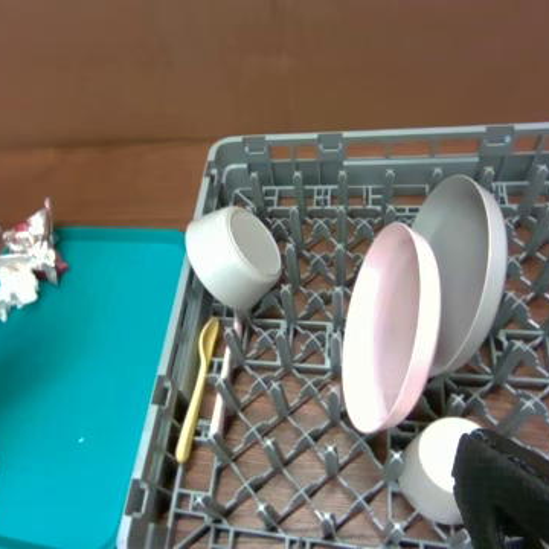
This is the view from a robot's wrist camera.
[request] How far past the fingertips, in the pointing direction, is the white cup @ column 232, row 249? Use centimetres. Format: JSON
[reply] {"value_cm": 39}
